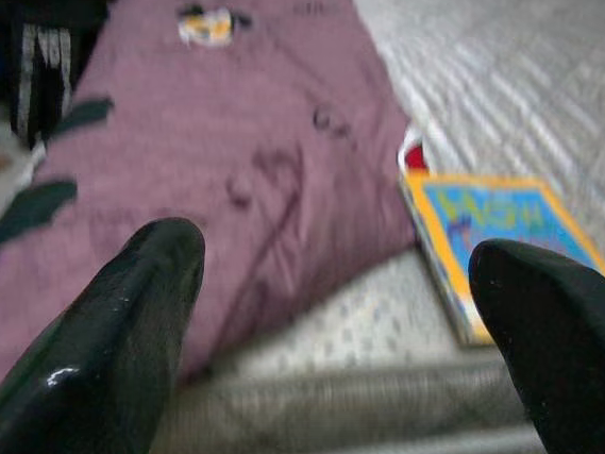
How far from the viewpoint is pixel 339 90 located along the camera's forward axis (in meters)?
0.55

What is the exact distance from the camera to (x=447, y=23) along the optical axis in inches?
32.19

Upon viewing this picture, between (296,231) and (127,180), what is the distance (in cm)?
18.3

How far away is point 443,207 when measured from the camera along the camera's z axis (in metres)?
0.40

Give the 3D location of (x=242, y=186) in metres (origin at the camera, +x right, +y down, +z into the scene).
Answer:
(-0.044, -0.030, 0.320)

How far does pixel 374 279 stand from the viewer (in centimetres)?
35.5

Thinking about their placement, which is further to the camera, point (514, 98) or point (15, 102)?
point (15, 102)

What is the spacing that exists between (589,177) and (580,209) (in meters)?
0.07

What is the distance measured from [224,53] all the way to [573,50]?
0.62 m

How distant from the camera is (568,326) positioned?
67mm

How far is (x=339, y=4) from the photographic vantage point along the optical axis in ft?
2.60

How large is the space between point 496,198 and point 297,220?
0.23m

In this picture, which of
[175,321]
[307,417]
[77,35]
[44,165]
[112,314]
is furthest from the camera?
[77,35]

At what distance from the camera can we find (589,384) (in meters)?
0.06

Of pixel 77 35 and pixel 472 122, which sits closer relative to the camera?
pixel 472 122

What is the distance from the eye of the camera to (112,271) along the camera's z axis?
74 millimetres

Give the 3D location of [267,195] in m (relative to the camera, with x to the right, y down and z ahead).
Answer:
(-0.025, -0.023, 0.311)

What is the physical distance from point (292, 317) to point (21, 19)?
3.178ft

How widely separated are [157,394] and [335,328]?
0.25 meters

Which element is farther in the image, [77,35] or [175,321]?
[77,35]

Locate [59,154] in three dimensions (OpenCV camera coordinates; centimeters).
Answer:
(-24.0, -7.1, 42.7)

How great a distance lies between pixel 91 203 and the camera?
0.36 m

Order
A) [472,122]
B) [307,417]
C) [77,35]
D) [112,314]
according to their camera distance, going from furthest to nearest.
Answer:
1. [77,35]
2. [472,122]
3. [307,417]
4. [112,314]
